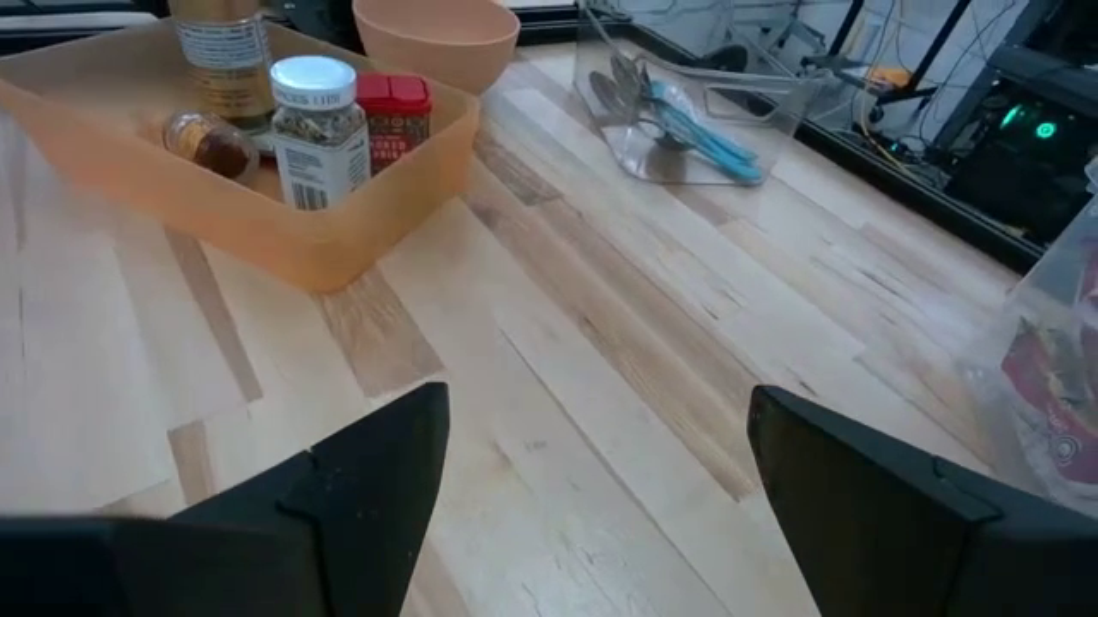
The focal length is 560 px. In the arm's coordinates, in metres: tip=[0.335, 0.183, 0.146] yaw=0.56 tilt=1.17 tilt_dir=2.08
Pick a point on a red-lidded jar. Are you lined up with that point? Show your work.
Red-lidded jar: at (395, 95)
Where the gripper would land, going straight down: below the image
Gap right in the image ≈ -0.102 m
Gap up in the image ≈ 0.291 m
Image right, in the arm's axes = (cos(yaw), sin(yaw)) = (cos(0.56), sin(0.56)) = (0.847, 0.531)
Image up, in the arm's axes = (-sin(yaw), cos(yaw)) = (-0.531, 0.847)
Move = gap right · image right + gap up · image up = -0.102 · (0.847, 0.531) + 0.291 · (-0.531, 0.847) = (-0.241, 0.192) m
New position = tip + move = (0.335, 0.183) + (-0.241, 0.192) = (0.094, 0.375) m
Distance to move = √((-0.241)² + 0.192²) = 0.308 m
Lined up (within 0.02 m)? 0.308 ≥ 0.02, so no
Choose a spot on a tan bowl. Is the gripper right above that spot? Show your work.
Tan bowl: at (405, 40)
Where the gripper would land, going straight down: below the image
Gap right in the image ≈ -0.118 m
Gap up in the image ≈ 0.410 m
Image right, in the arm's axes = (cos(yaw), sin(yaw)) = (cos(0.56), sin(0.56)) = (0.847, 0.531)
Image up, in the arm's axes = (-sin(yaw), cos(yaw)) = (-0.531, 0.847)
Move = gap right · image right + gap up · image up = -0.118 · (0.847, 0.531) + 0.410 · (-0.531, 0.847) = (-0.318, 0.285) m
New position = tip + move = (0.335, 0.183) + (-0.318, 0.285) = (0.017, 0.468) m
Distance to move = √((-0.318)² + 0.285²) = 0.427 m
Lined up (within 0.02 m)? 0.427 ≥ 0.02, so no
